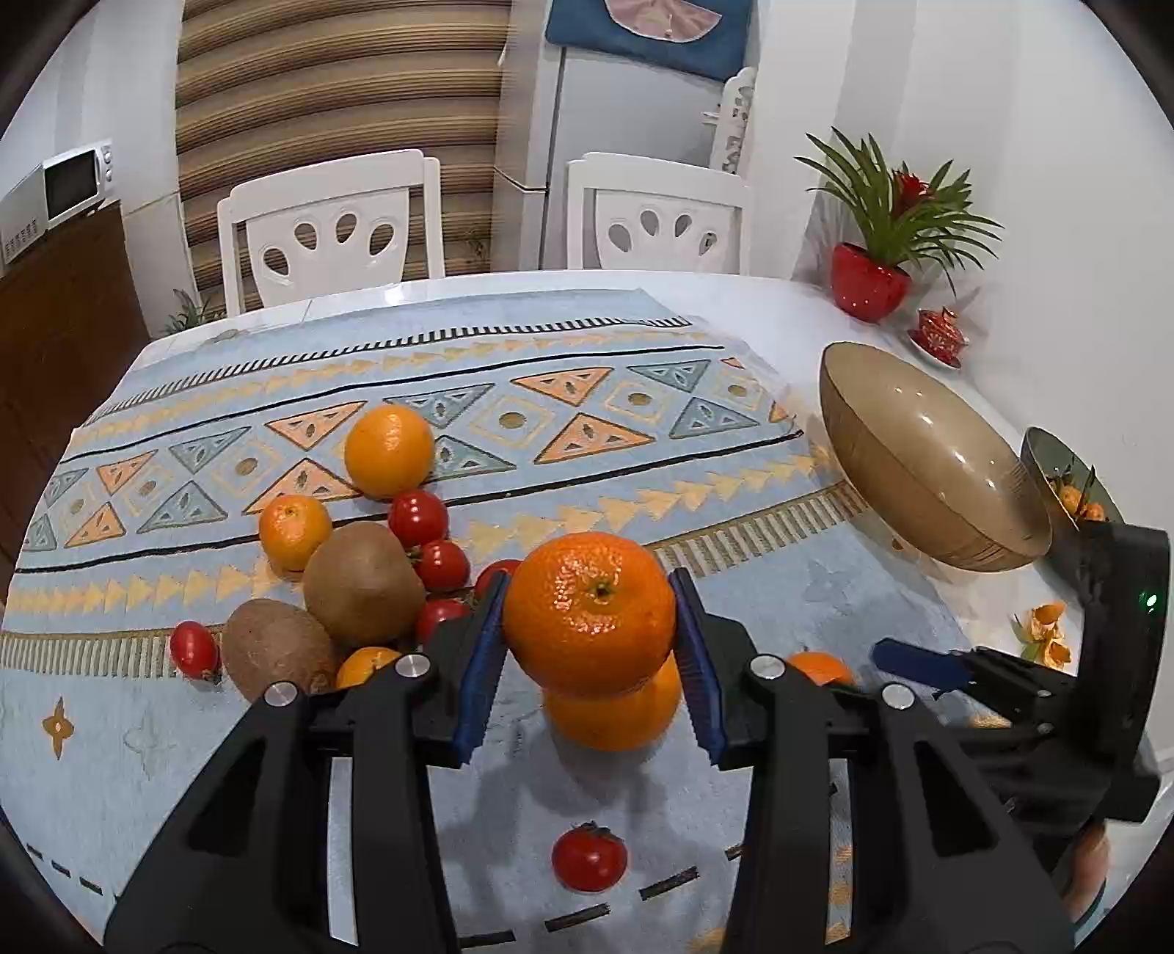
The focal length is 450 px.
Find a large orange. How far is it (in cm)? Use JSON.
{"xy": [588, 617], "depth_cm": 9.4}
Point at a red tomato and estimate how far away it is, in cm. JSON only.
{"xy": [588, 859], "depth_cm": 11.8}
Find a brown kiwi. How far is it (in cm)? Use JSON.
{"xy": [360, 584], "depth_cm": 17.0}
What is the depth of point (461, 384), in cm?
34.0
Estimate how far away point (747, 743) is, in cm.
6.0
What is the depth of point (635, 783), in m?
0.16
